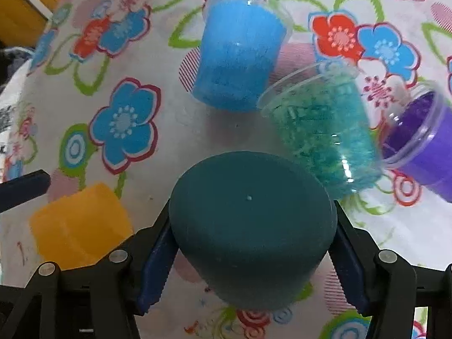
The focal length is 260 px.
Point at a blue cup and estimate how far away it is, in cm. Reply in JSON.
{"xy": [238, 52], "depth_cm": 17.5}
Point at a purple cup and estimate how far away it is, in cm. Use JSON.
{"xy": [437, 140], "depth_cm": 13.2}
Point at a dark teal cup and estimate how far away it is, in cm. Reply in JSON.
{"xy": [251, 224], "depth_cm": 8.1}
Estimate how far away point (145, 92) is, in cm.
23.6
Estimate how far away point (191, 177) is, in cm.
9.7
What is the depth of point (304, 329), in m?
0.166
